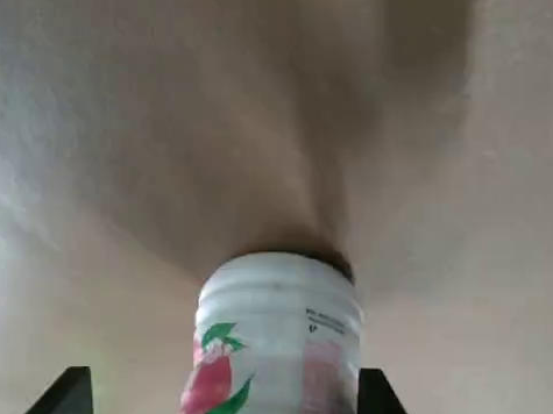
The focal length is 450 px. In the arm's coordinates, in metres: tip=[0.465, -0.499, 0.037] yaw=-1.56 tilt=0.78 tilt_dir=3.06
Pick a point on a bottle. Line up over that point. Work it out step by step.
Bottle: pixel (273, 373)
Going straight down, the gripper lands at: (241, 267)
Offset right in the image ≈ 0.016 m
Offset up in the image ≈ 0.023 m (measured in the arm's xy plane; from this camera angle, the point appears below the landing spot)
Image right, in the arm's axes = (cos(yaw), sin(yaw)) = (cos(-1.56), sin(-1.56)) = (0.011, -1.000)
Image up, in the arm's axes = (-sin(yaw), cos(yaw)) = (1.000, 0.011)
Move = offset right × image right + offset up × image up = 0.016 × (0.011, -1.000) + 0.023 × (1.000, 0.011) = (0.023, -0.016) m
Target = tip + move = (0.465, -0.499) + (0.023, -0.016) = (0.488, -0.515) m
Length of the move = √(0.023² + (-0.016)²) = 0.028 m
Lined up before the move (within 0.02 m)? 0.028 ≥ 0.02, so no
